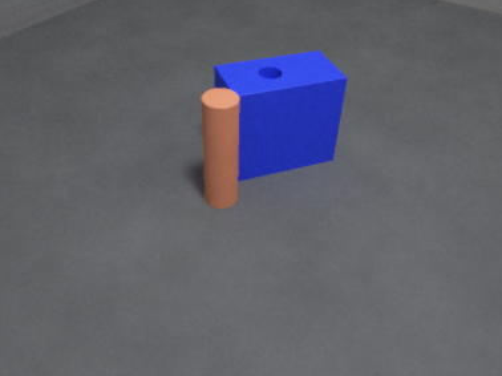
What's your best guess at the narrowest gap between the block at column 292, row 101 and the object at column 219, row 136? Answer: 0.007 meters
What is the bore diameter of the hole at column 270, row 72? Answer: 0.015 meters
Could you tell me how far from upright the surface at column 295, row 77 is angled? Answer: 90°
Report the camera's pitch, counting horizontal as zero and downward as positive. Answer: 41°
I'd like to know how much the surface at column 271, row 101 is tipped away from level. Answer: 90°
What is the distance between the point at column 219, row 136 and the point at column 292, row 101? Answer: 0.060 meters
